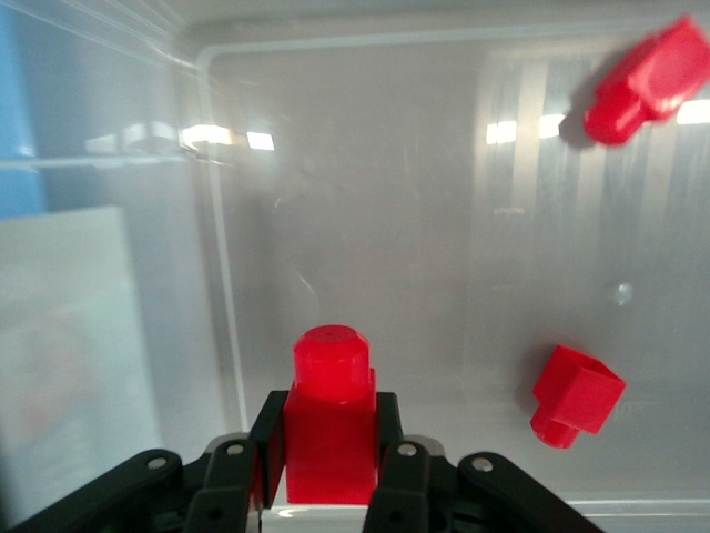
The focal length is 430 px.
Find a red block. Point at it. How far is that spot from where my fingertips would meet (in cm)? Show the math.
Where the fingertips would meet: at (331, 434), depth ≈ 16.4 cm
Red block: at (330, 416), depth ≈ 13.8 cm
Ahead = object depth − fingertip depth = 13.8 − 16.4 = -2.6 cm
Right of the fingertips ≈ 0.1 cm
Down from the fingertips ≈ -1.5 cm
Total distance = √(ahead² + right² + down²) = √((-2.6)² + 0.1² + (-1.5)²) = 3.0 cm
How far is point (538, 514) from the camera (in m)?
0.092
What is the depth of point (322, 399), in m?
0.140
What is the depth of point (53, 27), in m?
0.235
